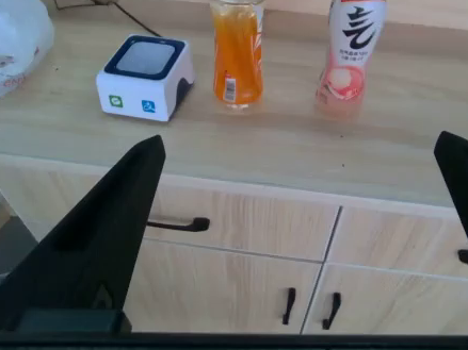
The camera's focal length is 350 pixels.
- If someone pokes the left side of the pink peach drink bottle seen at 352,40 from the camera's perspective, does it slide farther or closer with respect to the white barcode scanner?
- farther
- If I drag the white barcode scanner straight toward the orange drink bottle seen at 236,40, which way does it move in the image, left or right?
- right
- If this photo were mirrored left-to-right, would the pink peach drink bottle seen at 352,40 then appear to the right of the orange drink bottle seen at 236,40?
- no
